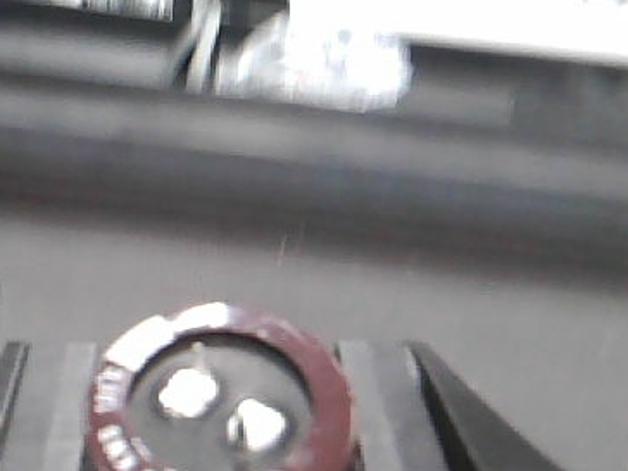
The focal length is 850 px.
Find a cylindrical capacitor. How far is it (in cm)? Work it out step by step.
Location: (221, 437)
Opposite edges: (90, 458), (351, 458)
Apparent size = 351 - 90 = 261 px
Real size ≈ 2.7 cm
Distance from the camera = focal length · real size / apparent size = 850 · 2.7 / 261 = 8.8 cm
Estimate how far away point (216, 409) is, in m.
0.094
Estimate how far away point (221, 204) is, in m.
0.644
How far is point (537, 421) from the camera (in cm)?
48.4
